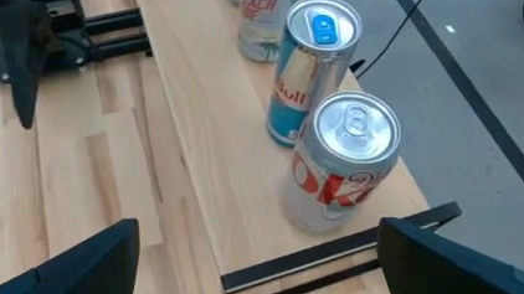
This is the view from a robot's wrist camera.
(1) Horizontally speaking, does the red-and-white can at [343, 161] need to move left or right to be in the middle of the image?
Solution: left
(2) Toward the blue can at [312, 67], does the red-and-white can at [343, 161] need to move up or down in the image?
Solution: up
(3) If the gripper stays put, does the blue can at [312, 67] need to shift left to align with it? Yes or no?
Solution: yes
